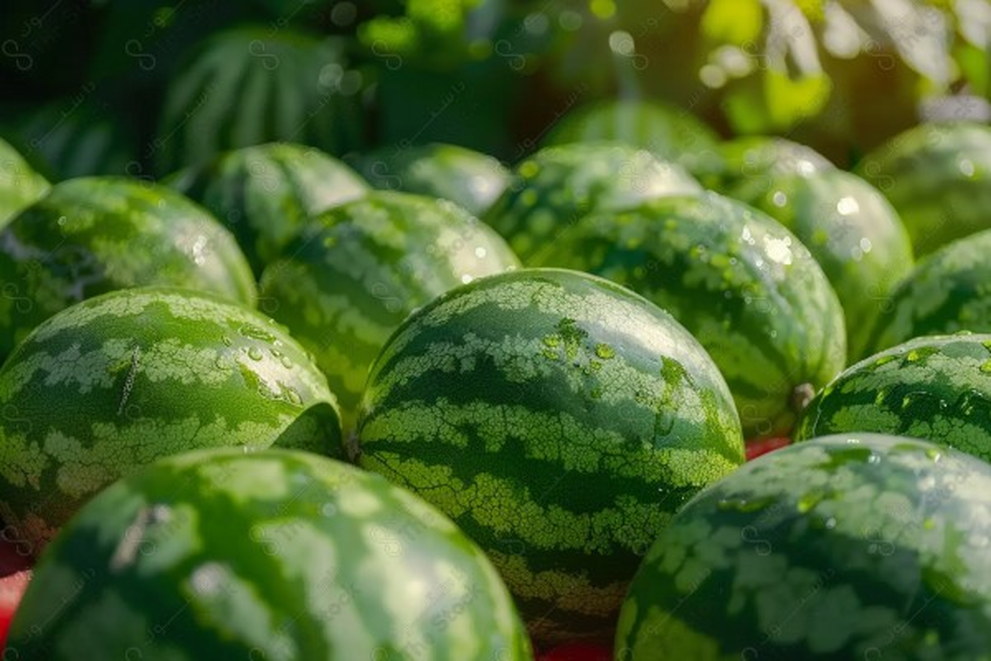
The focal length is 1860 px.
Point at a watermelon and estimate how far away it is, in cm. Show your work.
Position in the image: (550, 432)
Edge pixels: (408, 319), (666, 521)
Span in pixels = √((666 - 408)² + (521 - 319)²) = 328 px
True span ≈ 21.5 cm
Depth = focal length · true span / span in pixels = 1860 · 21.5 / 328 = 121.9 cm
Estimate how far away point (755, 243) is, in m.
1.547
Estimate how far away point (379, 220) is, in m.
1.567
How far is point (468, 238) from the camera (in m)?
1.566
